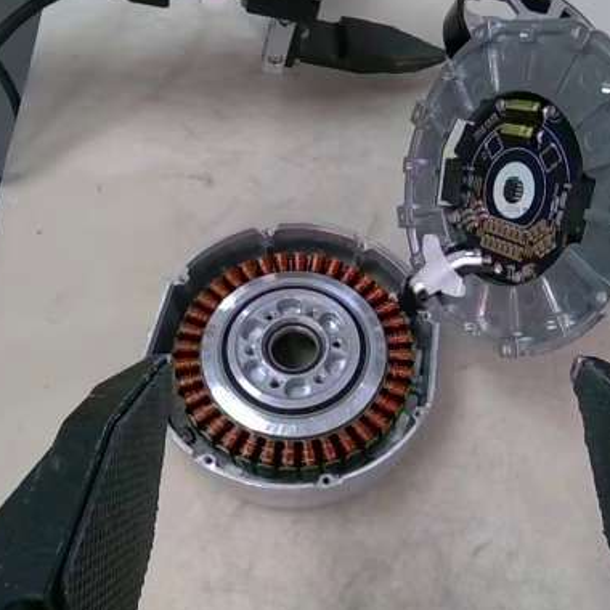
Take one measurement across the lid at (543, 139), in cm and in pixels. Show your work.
True span ≈ 8.3 cm
Edges: (475, 335), (586, 20)
Span in pixels = √((586 - 475)² + (335 - 20)²) = 334 px
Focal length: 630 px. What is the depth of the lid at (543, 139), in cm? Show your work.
Distance = focal length × true span / span in pixels = 630 × 8.3 / 334 = 15.7 cm
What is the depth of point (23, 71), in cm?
32.3
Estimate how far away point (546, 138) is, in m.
0.16
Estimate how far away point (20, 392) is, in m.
0.21
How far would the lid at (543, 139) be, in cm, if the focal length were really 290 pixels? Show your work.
Distance = focal length × true span / span in pixels = 290 × 8.3 / 334 = 7.2 cm
